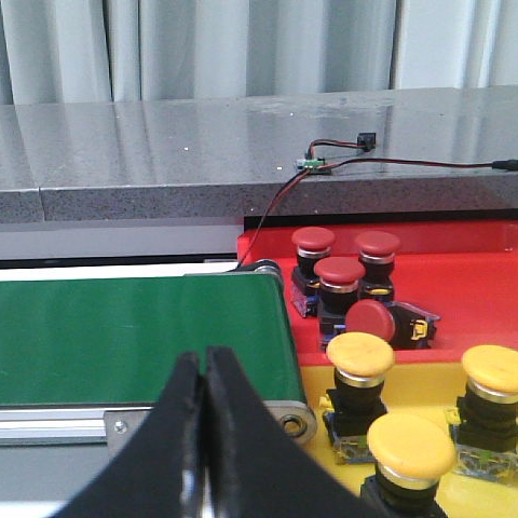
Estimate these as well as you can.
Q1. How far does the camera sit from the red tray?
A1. The depth is 552 millimetres.

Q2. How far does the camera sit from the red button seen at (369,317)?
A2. The depth is 394 millimetres.

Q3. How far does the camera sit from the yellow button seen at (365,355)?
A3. The depth is 309 millimetres.

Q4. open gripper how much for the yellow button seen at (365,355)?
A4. Maybe 38 millimetres.

